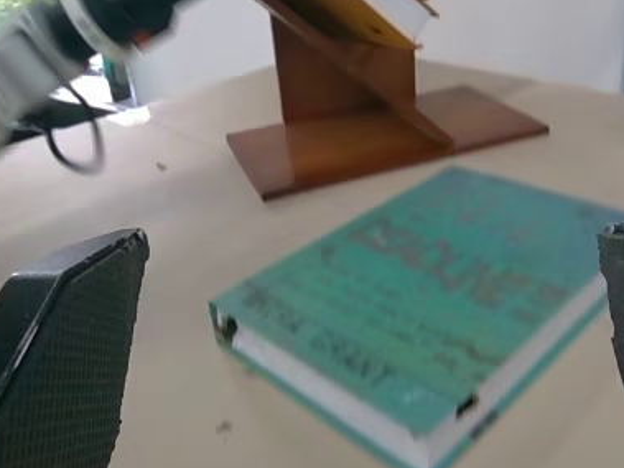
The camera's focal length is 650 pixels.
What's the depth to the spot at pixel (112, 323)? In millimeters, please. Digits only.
88

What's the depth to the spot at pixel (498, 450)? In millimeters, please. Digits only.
306

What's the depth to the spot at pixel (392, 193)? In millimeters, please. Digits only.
548

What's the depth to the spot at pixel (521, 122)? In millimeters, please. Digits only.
634

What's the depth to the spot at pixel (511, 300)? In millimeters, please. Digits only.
354

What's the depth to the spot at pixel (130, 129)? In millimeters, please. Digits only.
780

